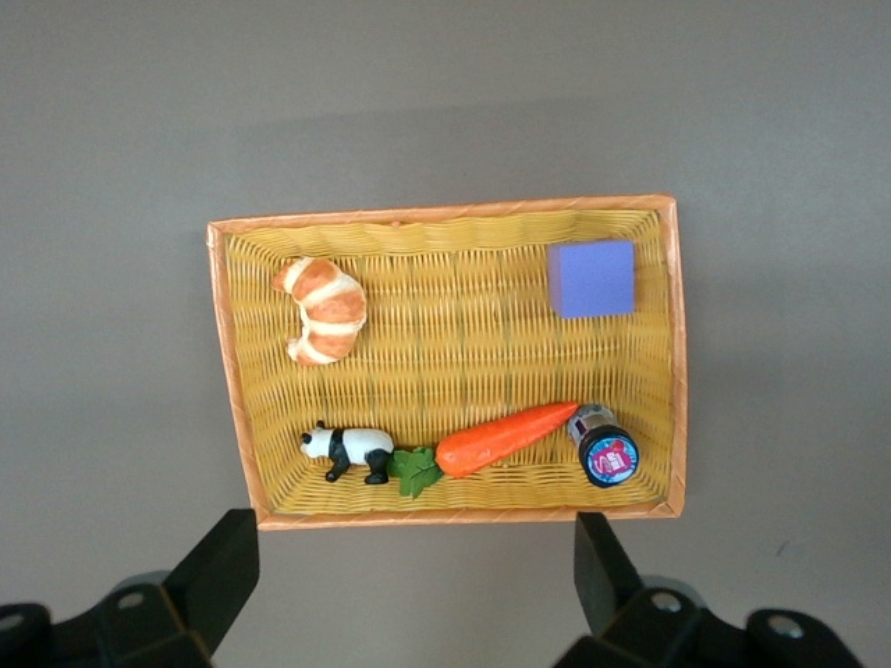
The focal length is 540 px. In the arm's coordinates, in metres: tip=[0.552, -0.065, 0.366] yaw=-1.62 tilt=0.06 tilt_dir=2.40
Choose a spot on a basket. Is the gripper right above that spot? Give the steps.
Basket: pixel (462, 347)
Spot straight below the gripper: (453, 354)
Offset right in the image: about 0.009 m
Offset up in the image: about 0.007 m
Image right, in the arm's axes = (cos(yaw), sin(yaw)) = (cos(-1.62), sin(-1.62)) = (-0.049, -0.999)
Image up, in the arm's axes = (-sin(yaw), cos(yaw)) = (0.999, -0.049)
Move = offset right * image right + offset up * image up = 0.009 * (-0.049, -0.999) + 0.007 * (0.999, -0.049) = (0.007, -0.009) m
Target = tip + move = (0.552, -0.065) + (0.007, -0.009) = (0.559, -0.074) m
Distance to move = sqrt(0.007^2 + (-0.009)^2) = 0.011 m
Lined up (within 0.02 m)? 0.011 < 0.02, so yes
